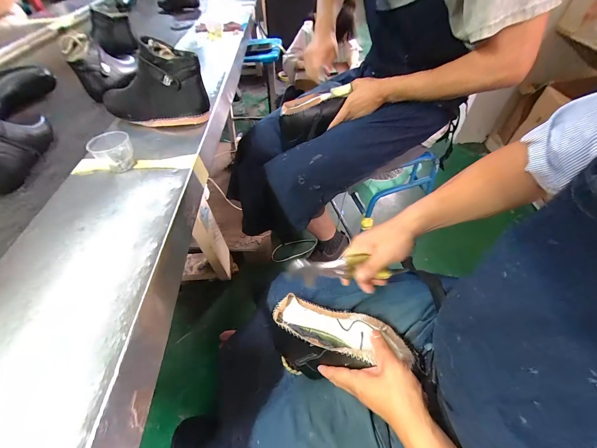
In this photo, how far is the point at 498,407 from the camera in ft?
0.745

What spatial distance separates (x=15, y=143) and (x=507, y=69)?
961 mm

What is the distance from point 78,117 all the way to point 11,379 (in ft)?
1.987

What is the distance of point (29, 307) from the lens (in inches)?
12.25

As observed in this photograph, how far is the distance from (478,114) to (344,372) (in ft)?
4.995

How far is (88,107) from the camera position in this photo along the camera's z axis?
2.173ft

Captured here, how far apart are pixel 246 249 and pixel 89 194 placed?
0.643m

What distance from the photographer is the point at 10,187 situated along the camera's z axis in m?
0.502

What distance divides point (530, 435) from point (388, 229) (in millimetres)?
245

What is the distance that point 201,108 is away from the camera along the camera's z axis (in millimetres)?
561

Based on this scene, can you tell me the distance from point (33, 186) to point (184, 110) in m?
0.327

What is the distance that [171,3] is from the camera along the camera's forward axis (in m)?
1.456

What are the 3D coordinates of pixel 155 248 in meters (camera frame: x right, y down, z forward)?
(-0.195, 0.033, 0.353)

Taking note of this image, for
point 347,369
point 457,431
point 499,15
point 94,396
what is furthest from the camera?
point 499,15

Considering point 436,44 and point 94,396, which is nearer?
point 94,396

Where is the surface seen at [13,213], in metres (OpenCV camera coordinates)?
(-0.519, -0.019, 0.473)

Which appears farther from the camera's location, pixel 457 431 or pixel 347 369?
pixel 347 369

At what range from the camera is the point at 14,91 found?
70.3cm

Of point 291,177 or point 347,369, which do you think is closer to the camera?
point 347,369

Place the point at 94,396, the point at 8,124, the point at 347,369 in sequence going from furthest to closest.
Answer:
1. the point at 8,124
2. the point at 347,369
3. the point at 94,396

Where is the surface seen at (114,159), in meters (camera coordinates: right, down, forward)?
(-0.327, -0.114, 0.462)

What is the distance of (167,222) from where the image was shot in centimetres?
38.3

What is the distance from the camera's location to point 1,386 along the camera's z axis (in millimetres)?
258
